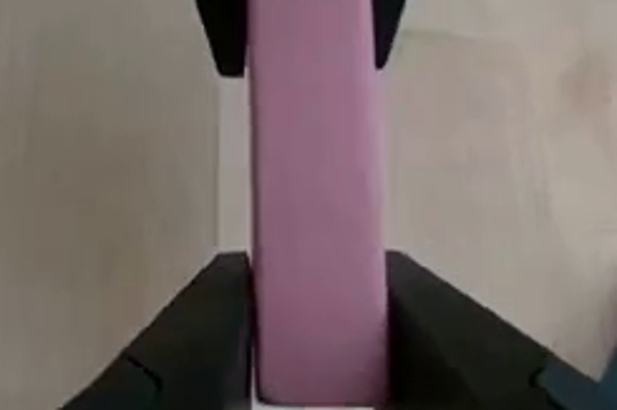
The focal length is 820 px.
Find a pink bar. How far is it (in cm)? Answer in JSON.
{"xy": [311, 36], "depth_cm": 9.4}
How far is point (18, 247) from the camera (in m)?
0.19
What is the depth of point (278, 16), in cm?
9.5
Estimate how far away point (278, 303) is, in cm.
8.9
